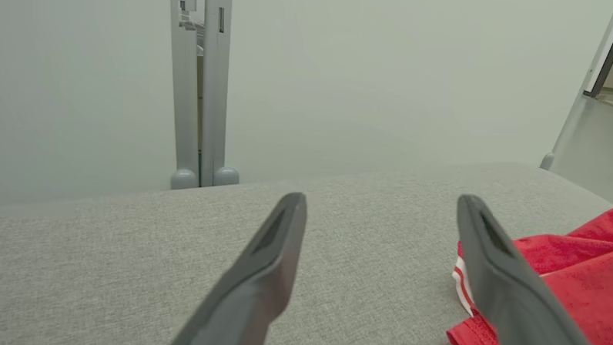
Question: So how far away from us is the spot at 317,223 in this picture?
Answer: 34.2 centimetres

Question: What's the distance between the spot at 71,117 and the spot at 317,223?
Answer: 43.6 centimetres

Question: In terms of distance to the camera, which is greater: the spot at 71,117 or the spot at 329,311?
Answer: the spot at 71,117

